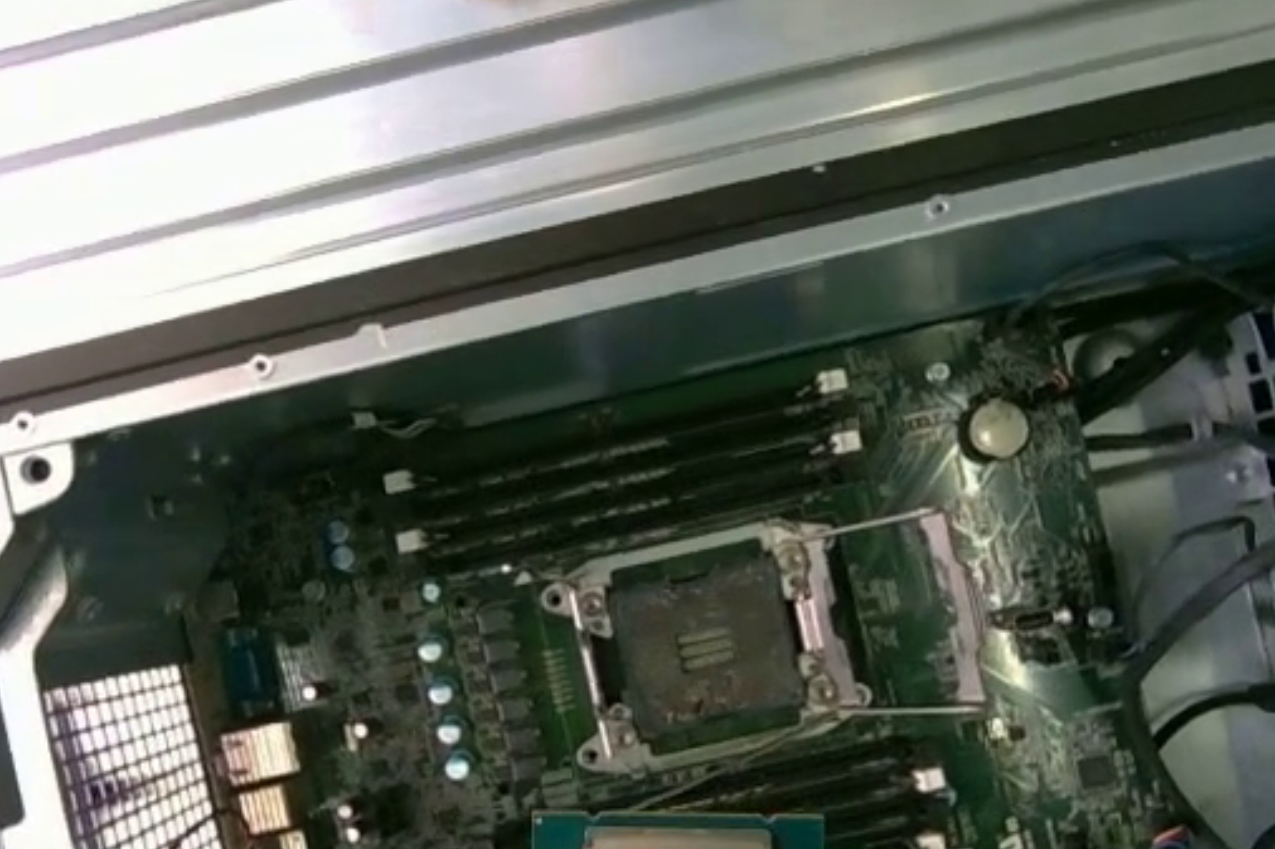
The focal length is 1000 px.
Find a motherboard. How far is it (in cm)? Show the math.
Pixel: (800, 585)
Edges: (242, 812), (1107, 685)
Span in the image = sqrt((1107 - 242)^2 + (812 - 685)^2) = 874 px
Actual span ≈ 29.4 cm
Distance from the camera = focal length * actual span / span in the image = 1000 * 29.4 / 874 = 33.6 cm
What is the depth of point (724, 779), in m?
0.343
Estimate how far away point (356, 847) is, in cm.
34.8
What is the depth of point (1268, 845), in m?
0.327
